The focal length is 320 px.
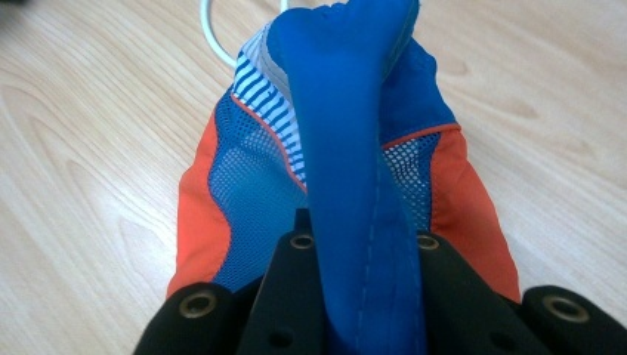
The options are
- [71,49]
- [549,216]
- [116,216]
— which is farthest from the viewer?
[71,49]

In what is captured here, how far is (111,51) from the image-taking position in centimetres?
24.1

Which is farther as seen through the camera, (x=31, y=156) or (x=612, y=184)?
(x=31, y=156)

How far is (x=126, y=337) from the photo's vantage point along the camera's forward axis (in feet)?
0.604

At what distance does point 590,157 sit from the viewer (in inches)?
7.51

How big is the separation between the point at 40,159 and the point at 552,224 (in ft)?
1.081

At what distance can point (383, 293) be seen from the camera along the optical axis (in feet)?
0.215

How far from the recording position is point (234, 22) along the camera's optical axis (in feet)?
0.780

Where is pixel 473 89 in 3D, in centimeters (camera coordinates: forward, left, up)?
(20.8, -10.5, 5.7)

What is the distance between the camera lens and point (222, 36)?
23.5cm

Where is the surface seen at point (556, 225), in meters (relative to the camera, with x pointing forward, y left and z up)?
(0.182, -0.139, -0.028)

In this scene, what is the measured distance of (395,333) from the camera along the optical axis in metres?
0.063

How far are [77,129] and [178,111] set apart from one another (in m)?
0.073

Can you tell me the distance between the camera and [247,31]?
0.770 feet

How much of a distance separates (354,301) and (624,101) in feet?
0.785

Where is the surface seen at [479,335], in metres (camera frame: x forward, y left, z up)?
(0.051, -0.026, -0.025)

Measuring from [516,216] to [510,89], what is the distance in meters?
0.083

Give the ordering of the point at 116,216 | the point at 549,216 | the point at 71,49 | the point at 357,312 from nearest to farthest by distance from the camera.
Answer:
the point at 357,312
the point at 549,216
the point at 116,216
the point at 71,49

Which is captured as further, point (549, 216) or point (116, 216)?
point (116, 216)

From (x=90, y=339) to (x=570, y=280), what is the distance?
27.3 cm

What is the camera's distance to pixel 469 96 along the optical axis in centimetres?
20.7

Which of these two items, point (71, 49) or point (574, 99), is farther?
point (71, 49)

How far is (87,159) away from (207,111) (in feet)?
0.287
